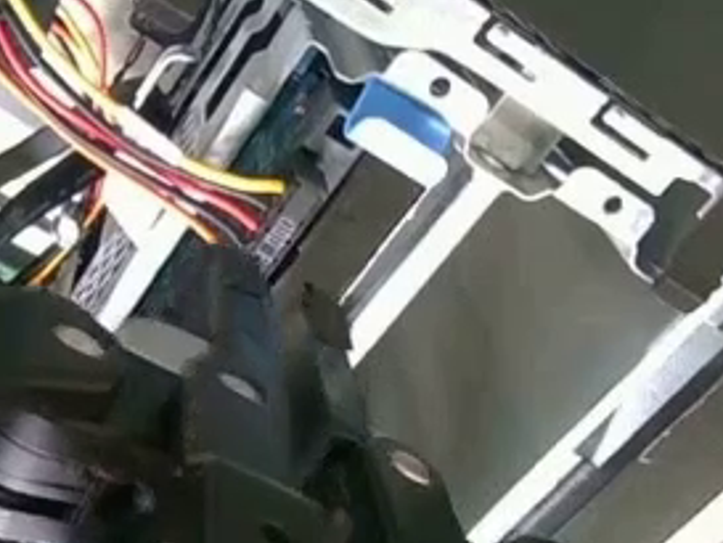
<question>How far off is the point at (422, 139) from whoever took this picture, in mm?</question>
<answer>166 mm</answer>
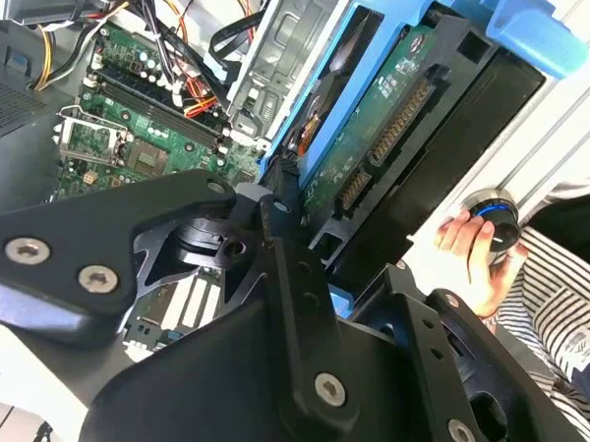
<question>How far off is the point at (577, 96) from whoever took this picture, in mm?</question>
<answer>423 mm</answer>
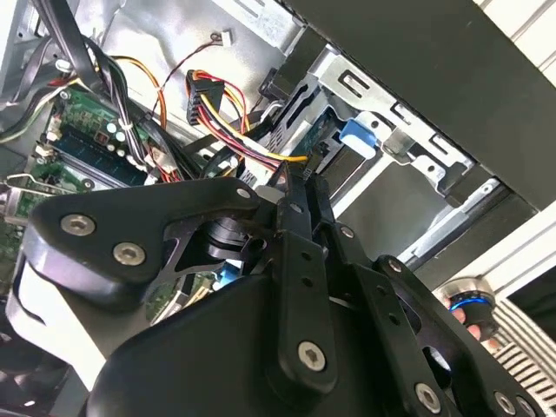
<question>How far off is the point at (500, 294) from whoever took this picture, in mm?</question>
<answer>433 mm</answer>
